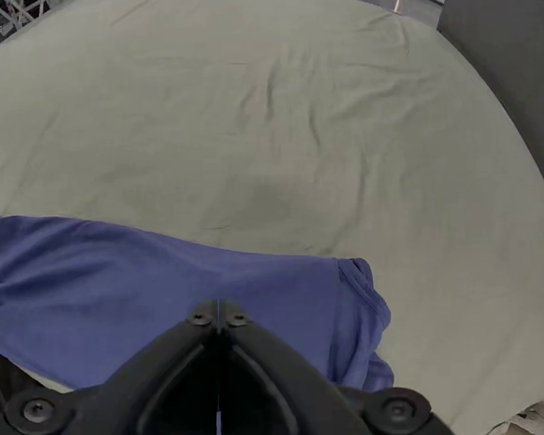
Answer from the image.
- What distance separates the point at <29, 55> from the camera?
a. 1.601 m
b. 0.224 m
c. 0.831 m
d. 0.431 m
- d. 0.431 m
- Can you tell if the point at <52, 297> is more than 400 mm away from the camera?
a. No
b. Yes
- a. No
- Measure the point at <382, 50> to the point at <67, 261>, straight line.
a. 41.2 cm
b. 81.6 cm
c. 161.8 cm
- b. 81.6 cm
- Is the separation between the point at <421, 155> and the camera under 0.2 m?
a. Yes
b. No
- b. No
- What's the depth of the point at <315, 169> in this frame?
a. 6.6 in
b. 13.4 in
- b. 13.4 in
